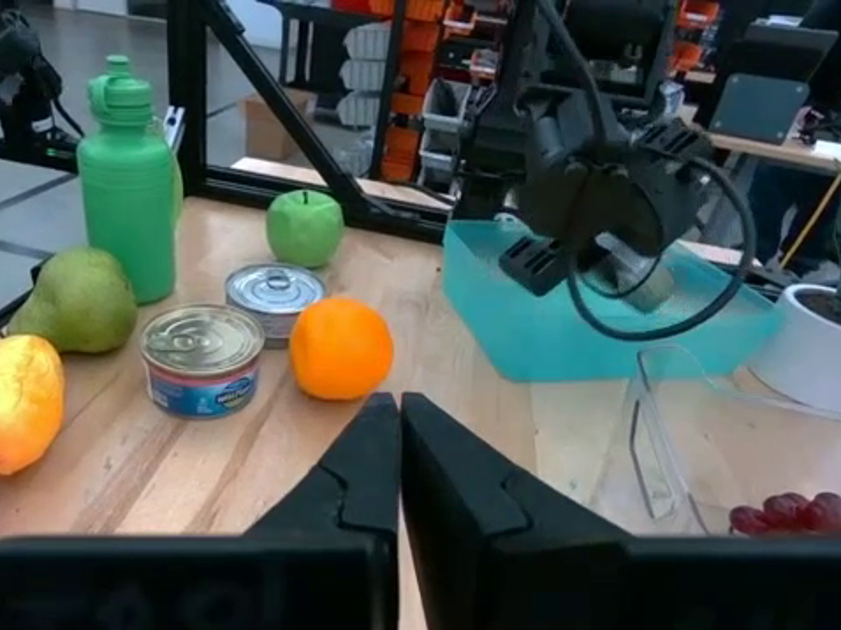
Q: Counting objects from the left edge of the photo, would the orange fruit at column 342, row 345 be counted before the green bottle at column 127, row 161?
A: no
Q: If someone pokes the left side of the orange fruit at column 342, row 345 from the camera's perspective, does it slide farther or closer with respect to the green bottle at column 127, row 161?
A: farther
